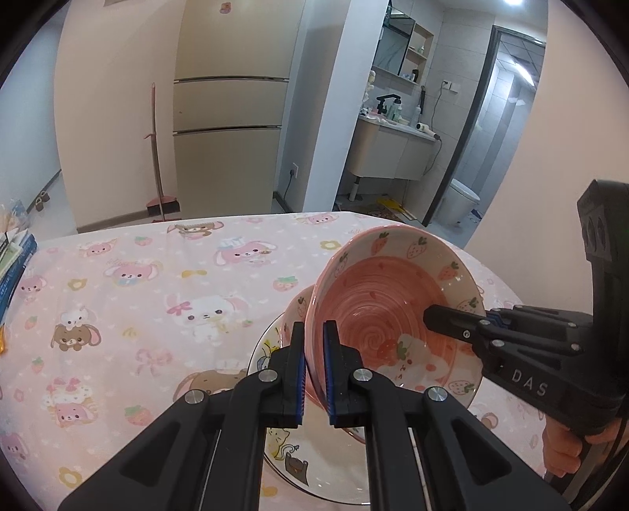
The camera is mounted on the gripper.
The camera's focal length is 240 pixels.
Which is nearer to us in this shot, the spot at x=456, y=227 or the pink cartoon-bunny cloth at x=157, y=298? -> pink cartoon-bunny cloth at x=157, y=298
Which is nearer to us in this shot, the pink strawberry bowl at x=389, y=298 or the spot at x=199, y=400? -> spot at x=199, y=400
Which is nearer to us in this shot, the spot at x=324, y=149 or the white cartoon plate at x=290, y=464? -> white cartoon plate at x=290, y=464
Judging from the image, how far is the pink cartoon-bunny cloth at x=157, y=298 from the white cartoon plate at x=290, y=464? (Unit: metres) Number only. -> 0.233
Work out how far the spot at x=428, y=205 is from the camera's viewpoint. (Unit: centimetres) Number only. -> 201.5
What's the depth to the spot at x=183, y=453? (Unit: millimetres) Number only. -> 40
